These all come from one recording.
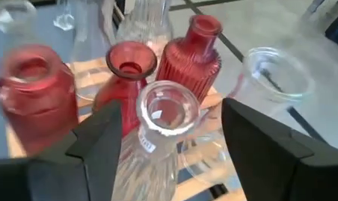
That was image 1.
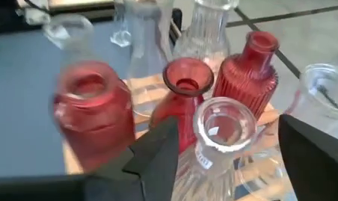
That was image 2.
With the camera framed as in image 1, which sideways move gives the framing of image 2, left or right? Left.
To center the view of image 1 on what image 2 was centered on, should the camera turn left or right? Left.
